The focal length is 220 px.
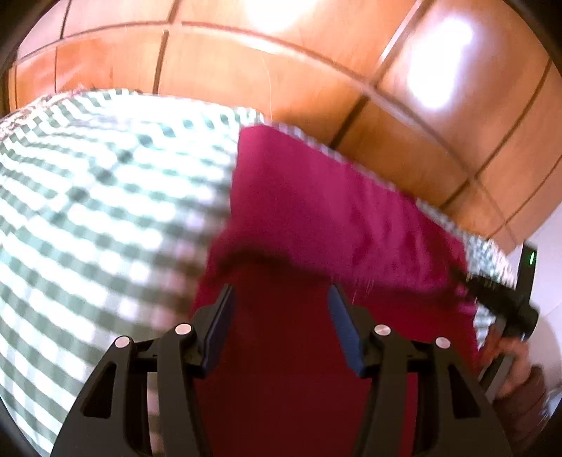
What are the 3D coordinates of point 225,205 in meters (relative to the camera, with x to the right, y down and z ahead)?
(-0.046, -0.027, 0.183)

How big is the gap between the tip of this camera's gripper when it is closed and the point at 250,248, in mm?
40

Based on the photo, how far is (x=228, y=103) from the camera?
0.334 meters

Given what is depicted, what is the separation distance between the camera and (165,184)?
0.170 meters

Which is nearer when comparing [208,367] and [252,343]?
[208,367]

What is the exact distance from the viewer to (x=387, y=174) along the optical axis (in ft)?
1.391

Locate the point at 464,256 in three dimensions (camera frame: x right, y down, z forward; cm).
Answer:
(35.8, 3.8, 30.1)

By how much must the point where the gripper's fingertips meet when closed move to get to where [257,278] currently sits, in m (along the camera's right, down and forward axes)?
(-0.015, -0.004, 0.021)

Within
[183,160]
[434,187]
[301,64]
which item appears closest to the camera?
[183,160]

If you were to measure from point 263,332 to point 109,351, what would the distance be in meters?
0.099

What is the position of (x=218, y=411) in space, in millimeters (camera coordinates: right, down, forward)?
(-36, 104, 94)

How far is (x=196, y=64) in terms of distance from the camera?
26.9 cm

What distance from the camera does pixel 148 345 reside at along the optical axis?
0.067 metres

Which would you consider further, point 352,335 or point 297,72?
point 297,72

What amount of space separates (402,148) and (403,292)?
31.7 cm

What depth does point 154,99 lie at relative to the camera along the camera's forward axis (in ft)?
0.869

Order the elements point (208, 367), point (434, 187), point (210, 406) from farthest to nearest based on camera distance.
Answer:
1. point (434, 187)
2. point (210, 406)
3. point (208, 367)

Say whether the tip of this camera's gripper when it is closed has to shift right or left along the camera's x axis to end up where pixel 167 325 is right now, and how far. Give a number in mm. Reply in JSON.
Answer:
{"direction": "left", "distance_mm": 70}

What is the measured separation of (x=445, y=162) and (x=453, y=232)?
166 mm

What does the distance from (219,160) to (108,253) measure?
14.1 cm

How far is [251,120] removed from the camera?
12.05 inches

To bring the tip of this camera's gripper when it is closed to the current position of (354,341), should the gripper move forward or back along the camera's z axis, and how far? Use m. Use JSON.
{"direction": "back", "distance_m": 0.057}

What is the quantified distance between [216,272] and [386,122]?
0.394 m

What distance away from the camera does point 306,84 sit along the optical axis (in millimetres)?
301

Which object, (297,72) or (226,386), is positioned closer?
(226,386)

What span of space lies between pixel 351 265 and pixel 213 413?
0.525 ft

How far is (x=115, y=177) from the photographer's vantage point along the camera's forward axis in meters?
0.153
